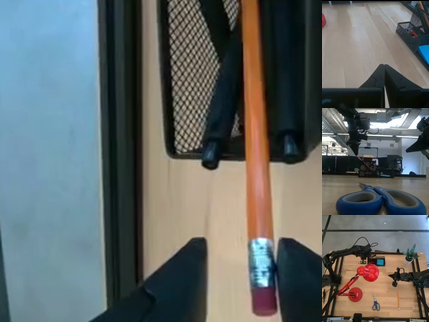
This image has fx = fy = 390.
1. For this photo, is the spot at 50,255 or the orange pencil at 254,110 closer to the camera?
The orange pencil at 254,110
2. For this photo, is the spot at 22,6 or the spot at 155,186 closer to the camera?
The spot at 155,186
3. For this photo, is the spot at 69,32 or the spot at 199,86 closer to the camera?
The spot at 199,86
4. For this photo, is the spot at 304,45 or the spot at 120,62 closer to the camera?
The spot at 304,45
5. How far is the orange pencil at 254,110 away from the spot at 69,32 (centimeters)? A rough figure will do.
~135 cm
